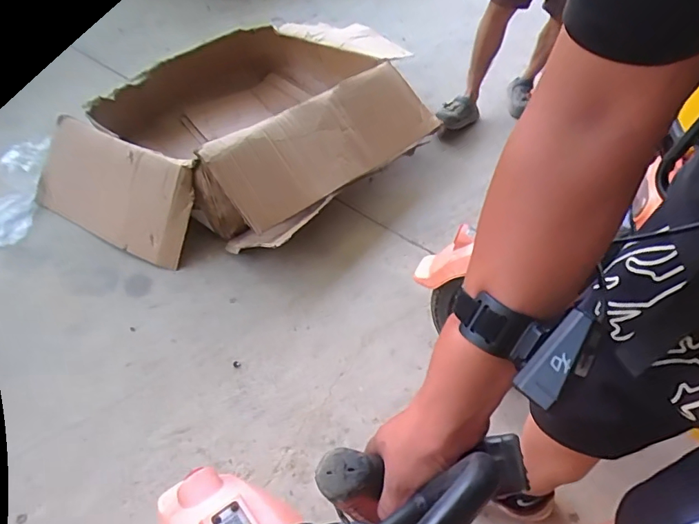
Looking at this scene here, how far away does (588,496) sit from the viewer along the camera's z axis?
107.0 centimetres

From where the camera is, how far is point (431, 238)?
1.460 m

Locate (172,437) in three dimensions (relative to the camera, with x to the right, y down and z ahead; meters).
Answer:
(-0.381, 0.378, 1.024)

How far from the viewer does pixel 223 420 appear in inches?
41.75

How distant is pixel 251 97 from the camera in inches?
61.82

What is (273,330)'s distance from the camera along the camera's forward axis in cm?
120.2

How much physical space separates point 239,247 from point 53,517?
2.272 feet

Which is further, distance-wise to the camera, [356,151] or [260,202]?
[356,151]

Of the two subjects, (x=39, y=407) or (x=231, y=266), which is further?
(x=231, y=266)

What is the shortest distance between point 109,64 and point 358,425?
1.680 metres

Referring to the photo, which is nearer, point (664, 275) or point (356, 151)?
point (664, 275)

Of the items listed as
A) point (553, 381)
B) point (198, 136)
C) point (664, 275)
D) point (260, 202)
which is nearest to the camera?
point (553, 381)

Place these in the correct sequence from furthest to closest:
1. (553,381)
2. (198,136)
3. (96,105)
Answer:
(198,136), (96,105), (553,381)

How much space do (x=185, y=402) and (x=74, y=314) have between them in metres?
0.356

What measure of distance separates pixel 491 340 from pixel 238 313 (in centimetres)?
95.6

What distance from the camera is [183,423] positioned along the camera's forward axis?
3.426 ft

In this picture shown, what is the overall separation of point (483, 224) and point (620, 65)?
0.426 feet

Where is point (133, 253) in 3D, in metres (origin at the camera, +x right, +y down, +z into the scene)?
(-0.582, -0.023, 1.280)

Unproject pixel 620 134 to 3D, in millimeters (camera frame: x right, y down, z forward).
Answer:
(170, -80, 298)

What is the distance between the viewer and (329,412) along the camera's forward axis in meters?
1.096

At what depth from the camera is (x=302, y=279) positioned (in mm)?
1272

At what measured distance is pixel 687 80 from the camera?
0.283 m

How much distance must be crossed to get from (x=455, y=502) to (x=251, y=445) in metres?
0.858
